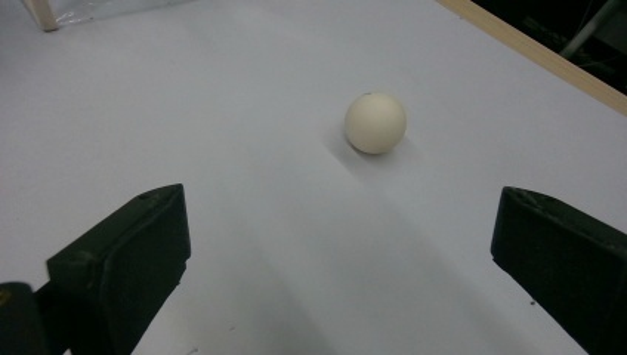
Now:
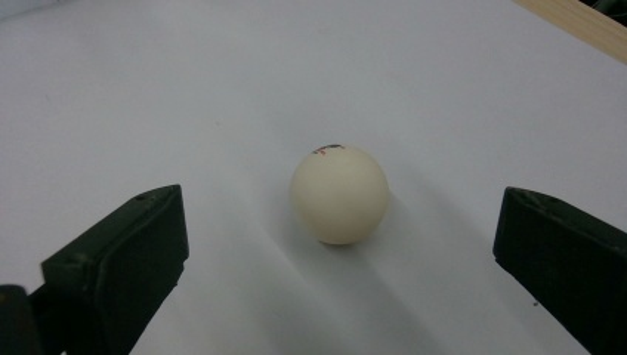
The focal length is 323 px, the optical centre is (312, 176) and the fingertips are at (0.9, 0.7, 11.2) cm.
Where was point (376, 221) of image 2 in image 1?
[397, 138]
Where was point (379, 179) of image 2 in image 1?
[402, 113]
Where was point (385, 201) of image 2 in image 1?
[403, 130]
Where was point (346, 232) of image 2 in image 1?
[377, 144]
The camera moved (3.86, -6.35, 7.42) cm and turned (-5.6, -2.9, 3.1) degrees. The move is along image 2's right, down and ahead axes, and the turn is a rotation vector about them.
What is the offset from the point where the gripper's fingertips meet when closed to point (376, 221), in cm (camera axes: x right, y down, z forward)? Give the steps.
Match in image 1: (397, 138)
Lens distortion: small
Without the rotation = (397, 138) rotated by (5.6, 2.9, -3.1) degrees = (413, 100)
Disparity in y = 100 - 221 = -121 px
Pixels from centre = 100 - 176 = -76 px
Depth = (focal length * move down - pixels from centre * move ahead) / disparity = (323 * (-6.35) - (-76) * 7.42) / (-121) = (-2051.05 - (-563.92)) / (-121) = -1487.13 / (-121) = 12.3 cm
Right of the camera = (x - centre x) * depth / focal length = (376 - 312) * 12.3 / 323 = 2.4 cm
Down from the camera = (y - centre y) * depth / focal length = (221 - 176) * 12.3 / 323 = 1.7 cm
From the fingertips = (right, down, depth) - fingertips = (2.4, 1.7, 12.3) - (0.9, 0.7, 11.2) = (1.5, 1.0, 1.1) cm
Between the fingers? maybe
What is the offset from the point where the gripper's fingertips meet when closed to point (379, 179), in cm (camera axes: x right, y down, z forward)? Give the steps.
Match in image 1: (402, 113)
Lens distortion: small
Without the rotation = (402, 113) rotated by (5.6, 2.9, -3.1) degrees = (418, 73)
Disparity in y = 73 - 179 = -106 px
Pixels from centre = 73 - 176 = -103 px
Depth = (focal length * move down - pixels from centre * move ahead) / disparity = (323 * (-6.35) - (-103) * 7.42) / (-106) = (-2051.05 - (-764.26)) / (-106) = -1286.79 / (-106) = 12.1 cm
Right of the camera = (x - centre x) * depth / focal length = (379 - 312) * 12.1 / 323 = 2.5 cm
Down from the camera = (y - centre y) * depth / focal length = (179 - 176) * 12.1 / 323 = 0.1 cm
From the fingertips = (right, down, depth) - fingertips = (2.5, 0.1, 12.1) - (0.9, 0.7, 11.2) = (1.6, -0.6, 0.9) cm
Between the fingers? maybe
